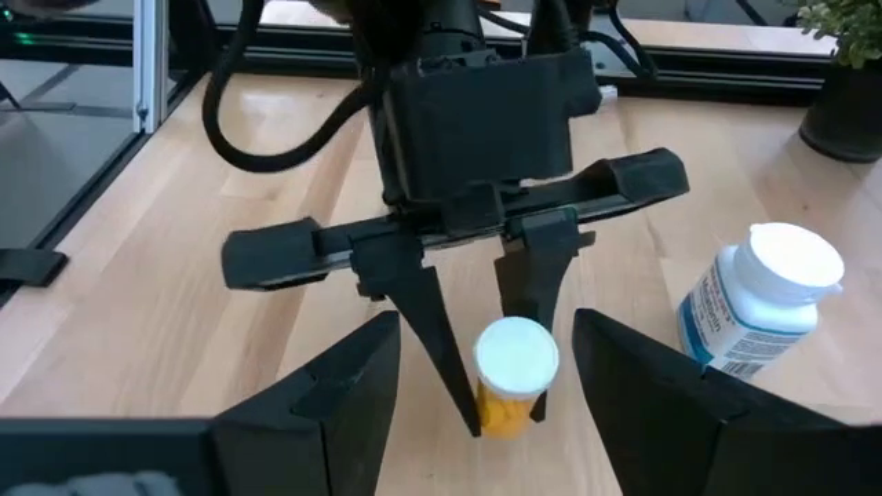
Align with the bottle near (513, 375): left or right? Hmm, right.
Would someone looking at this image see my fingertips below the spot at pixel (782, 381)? No.
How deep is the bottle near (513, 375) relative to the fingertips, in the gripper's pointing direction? Estimated 0.7 in.
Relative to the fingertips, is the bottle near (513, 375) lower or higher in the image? In the image, the bottle near (513, 375) appears lower than the fingertips.
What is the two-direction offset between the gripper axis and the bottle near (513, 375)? Move 0.4 in right and 1.1 in down.
